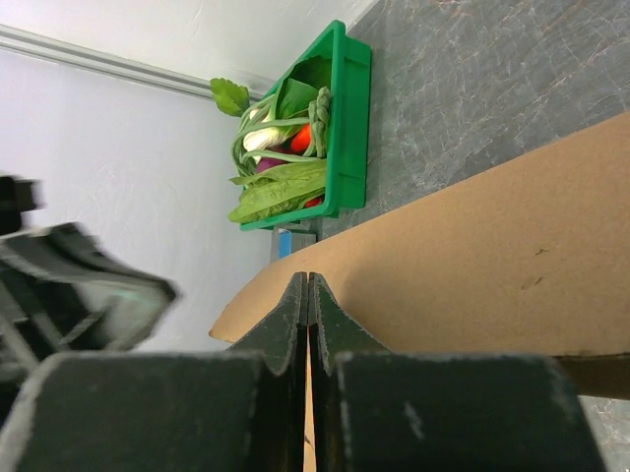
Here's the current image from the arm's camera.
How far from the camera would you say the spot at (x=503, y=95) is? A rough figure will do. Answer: About 13 inches
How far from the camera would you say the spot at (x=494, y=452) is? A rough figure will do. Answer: About 1 inch
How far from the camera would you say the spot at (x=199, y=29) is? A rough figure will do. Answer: About 25 inches
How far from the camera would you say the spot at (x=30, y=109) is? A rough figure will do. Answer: About 27 inches
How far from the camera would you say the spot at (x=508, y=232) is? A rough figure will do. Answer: About 4 inches
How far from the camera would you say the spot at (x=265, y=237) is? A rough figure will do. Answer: About 34 inches
